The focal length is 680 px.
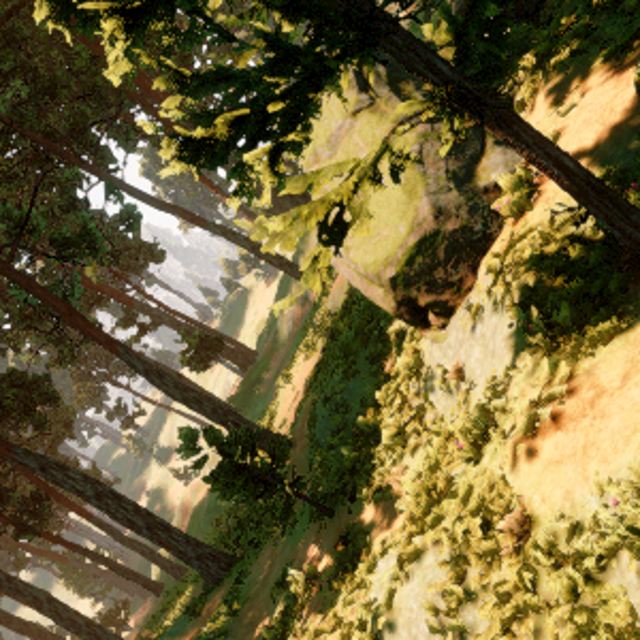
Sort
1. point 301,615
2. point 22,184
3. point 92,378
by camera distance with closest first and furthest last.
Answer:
point 301,615
point 22,184
point 92,378

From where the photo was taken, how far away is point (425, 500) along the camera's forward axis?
810cm

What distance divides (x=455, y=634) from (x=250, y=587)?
10.2 metres

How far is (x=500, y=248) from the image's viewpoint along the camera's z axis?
9864 mm

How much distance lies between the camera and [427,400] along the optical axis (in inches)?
467

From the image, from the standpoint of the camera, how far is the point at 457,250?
1033cm

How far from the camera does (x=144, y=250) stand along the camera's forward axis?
57924 millimetres

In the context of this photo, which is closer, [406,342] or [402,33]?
[402,33]

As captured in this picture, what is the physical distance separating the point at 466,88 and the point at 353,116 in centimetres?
605

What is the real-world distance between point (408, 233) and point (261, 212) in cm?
6517

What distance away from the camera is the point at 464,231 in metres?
10.2

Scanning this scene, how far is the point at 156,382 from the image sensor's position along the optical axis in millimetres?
20611

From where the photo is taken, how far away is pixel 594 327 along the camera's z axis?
23.6ft

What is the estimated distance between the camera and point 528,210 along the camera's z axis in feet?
31.1

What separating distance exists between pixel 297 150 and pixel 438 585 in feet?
15.6

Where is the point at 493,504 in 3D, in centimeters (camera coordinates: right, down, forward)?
(182, 197, 716)

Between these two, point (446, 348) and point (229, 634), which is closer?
point (446, 348)

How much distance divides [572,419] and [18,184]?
3709 cm

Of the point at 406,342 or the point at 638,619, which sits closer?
the point at 638,619

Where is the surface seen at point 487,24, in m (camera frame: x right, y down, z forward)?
(1.38, -2.43, 6.05)

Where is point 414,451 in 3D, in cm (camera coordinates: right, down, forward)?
(162, 231, 1177)

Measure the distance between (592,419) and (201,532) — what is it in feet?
117

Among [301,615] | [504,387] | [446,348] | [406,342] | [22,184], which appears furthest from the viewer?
[22,184]
